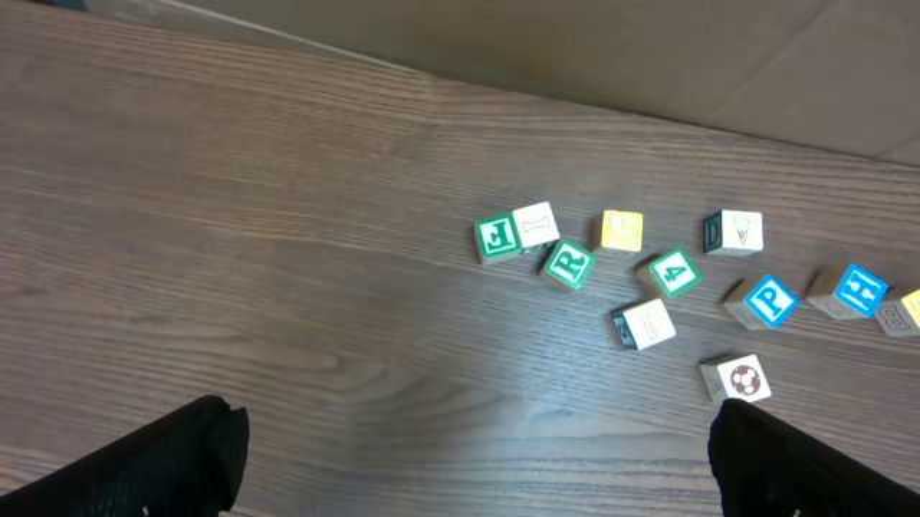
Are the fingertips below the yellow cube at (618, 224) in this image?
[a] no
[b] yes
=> b
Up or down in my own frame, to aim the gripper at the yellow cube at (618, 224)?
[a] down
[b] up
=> a
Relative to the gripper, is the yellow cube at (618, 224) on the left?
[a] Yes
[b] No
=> b
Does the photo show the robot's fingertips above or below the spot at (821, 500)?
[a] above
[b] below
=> a
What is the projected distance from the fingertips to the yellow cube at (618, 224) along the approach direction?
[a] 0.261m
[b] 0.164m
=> a
